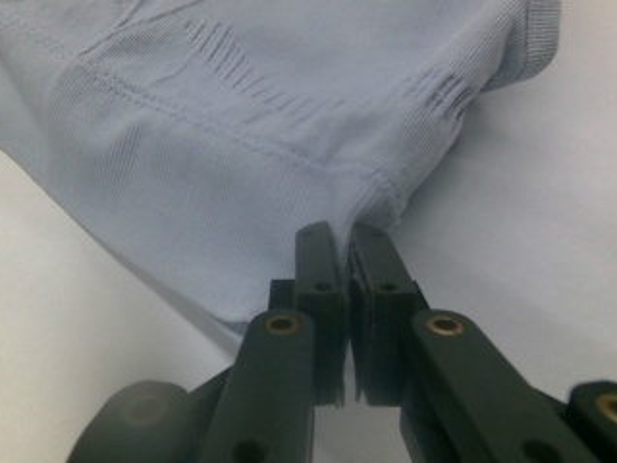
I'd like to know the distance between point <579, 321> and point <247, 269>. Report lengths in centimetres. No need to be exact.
10 cm
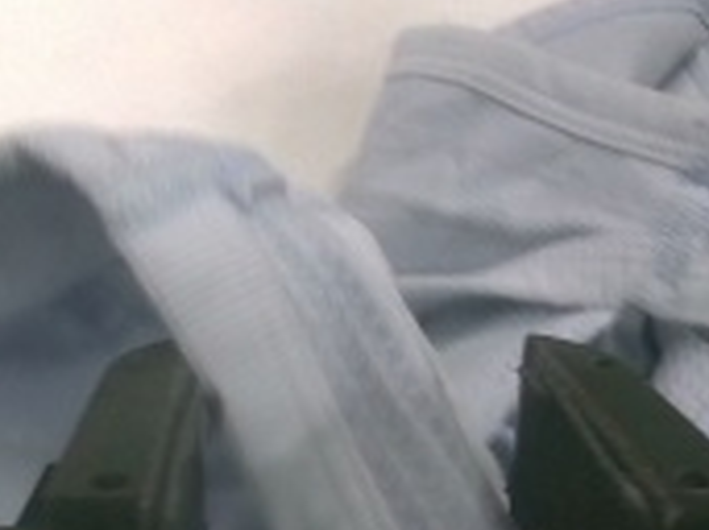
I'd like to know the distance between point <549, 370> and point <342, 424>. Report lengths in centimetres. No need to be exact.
2 cm
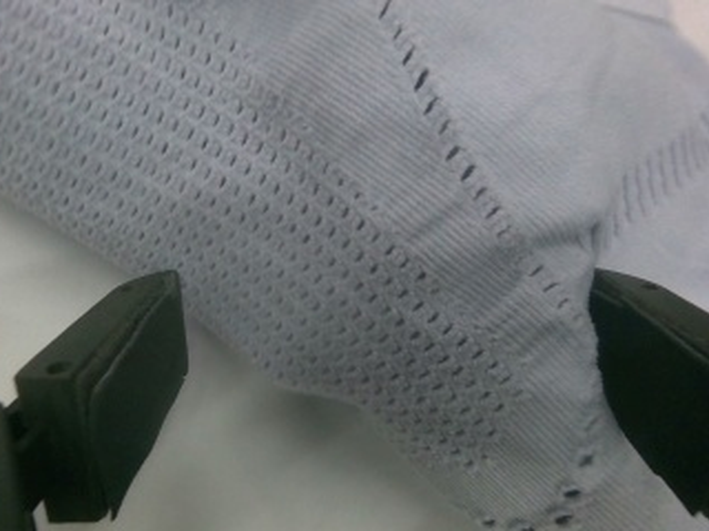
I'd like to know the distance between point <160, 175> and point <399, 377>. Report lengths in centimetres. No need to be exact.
5 cm
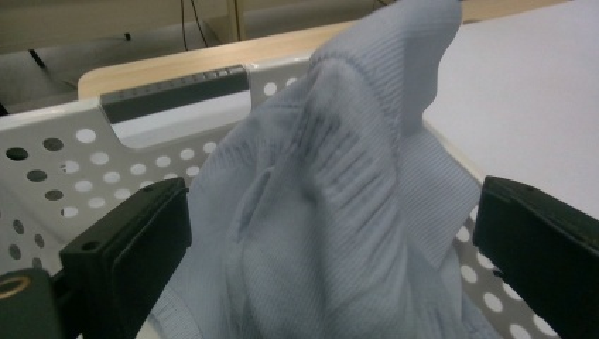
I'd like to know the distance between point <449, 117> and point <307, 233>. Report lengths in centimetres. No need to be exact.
26 cm
